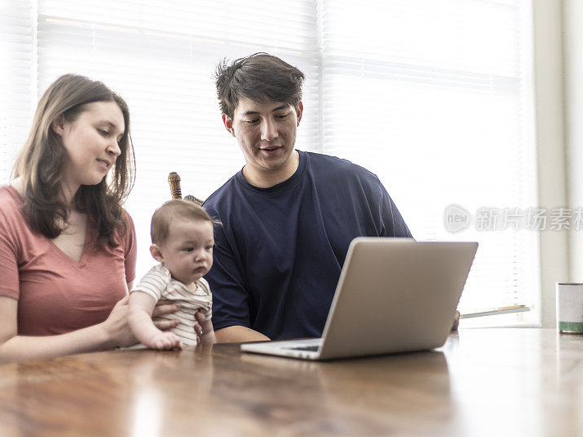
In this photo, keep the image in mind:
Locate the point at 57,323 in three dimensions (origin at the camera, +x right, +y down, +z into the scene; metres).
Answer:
(-0.59, 0.27, 1.65)

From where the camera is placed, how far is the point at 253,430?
69cm

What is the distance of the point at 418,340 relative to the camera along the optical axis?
1257mm

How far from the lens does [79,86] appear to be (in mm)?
1762

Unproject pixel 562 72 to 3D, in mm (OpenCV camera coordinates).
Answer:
(1788, -963, 4259)

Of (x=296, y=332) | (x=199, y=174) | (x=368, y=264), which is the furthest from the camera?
(x=199, y=174)

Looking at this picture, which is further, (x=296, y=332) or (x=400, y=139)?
(x=400, y=139)

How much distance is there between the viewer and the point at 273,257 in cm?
207

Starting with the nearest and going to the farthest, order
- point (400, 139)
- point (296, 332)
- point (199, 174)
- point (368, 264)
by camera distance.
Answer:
point (368, 264) < point (296, 332) < point (199, 174) < point (400, 139)

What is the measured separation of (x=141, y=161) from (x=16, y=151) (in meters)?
0.53

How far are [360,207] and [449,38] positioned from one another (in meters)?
2.24

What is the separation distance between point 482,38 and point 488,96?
372 millimetres

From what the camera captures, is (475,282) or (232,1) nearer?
(232,1)

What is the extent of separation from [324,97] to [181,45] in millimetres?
850

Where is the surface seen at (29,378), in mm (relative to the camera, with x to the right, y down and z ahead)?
(-404, 247, 1010)

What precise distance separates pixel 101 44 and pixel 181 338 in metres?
1.76

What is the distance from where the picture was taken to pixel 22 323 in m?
1.61

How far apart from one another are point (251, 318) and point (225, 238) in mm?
279

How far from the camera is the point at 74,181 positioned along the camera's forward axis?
1.76m

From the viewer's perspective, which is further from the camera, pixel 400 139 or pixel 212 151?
pixel 400 139

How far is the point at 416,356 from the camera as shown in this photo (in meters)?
1.22

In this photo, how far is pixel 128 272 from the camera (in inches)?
77.0

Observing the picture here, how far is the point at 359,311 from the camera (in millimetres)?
1114
